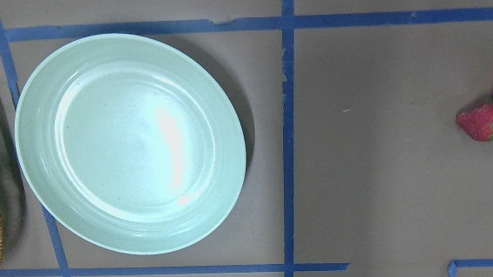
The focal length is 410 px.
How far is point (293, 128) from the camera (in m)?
0.361
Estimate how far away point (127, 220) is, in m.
0.391
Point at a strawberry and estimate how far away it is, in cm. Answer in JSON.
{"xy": [482, 122], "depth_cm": 33.1}
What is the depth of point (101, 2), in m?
0.320
